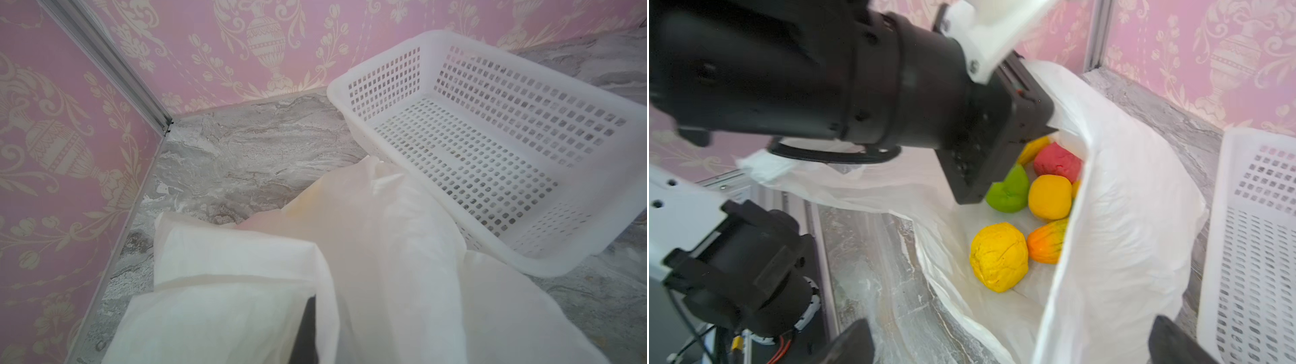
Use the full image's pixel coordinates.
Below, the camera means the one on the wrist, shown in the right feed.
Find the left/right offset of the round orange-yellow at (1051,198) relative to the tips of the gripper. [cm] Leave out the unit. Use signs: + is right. 6.0
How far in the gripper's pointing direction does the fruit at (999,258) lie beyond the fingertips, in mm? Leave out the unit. 186
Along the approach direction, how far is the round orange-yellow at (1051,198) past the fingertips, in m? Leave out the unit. 0.266
